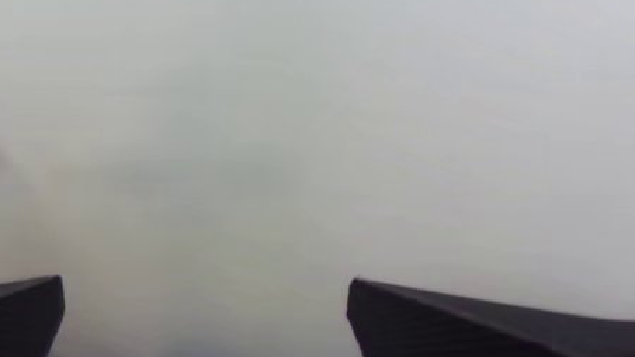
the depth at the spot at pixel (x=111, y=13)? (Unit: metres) 0.424 m
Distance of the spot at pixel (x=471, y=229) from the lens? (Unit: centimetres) 53.9 cm
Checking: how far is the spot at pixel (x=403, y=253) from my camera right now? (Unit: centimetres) 55.8 cm
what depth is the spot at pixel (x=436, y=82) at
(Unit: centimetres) 45.5 cm
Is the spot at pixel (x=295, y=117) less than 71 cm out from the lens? yes
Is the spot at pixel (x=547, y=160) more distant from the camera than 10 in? yes
